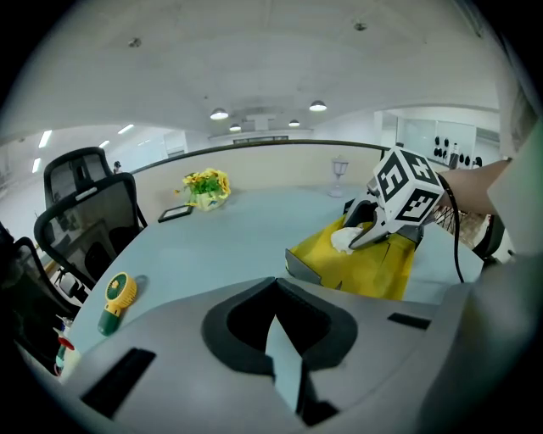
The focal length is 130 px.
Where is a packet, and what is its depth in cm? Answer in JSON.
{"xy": [344, 240], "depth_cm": 25.8}
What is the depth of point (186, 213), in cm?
50.1
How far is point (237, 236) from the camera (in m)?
0.36
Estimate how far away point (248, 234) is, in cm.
36.7
